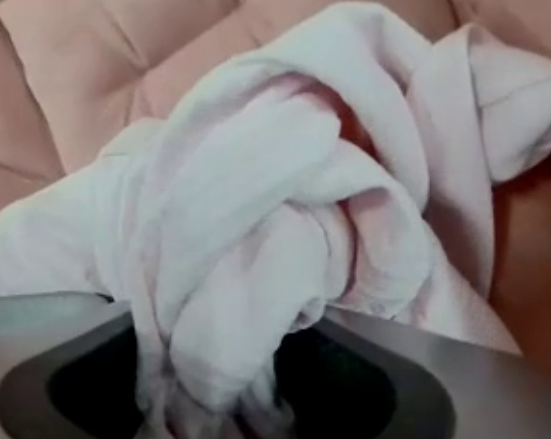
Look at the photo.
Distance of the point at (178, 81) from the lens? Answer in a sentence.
The depth is 192 millimeters.

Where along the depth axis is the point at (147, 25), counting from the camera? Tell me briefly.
Around 169 millimeters.

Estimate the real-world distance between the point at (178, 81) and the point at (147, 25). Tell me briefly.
Roughly 50 millimeters.

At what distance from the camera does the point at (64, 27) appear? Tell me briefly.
Maybe 165 millimeters.

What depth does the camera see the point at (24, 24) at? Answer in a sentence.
Its depth is about 162 millimeters.

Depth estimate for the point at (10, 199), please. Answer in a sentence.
It's roughly 192 millimeters from the lens.

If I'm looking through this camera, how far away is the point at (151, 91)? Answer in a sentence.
It's roughly 198 millimeters from the lens.

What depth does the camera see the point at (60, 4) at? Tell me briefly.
Depth: 156 millimeters.

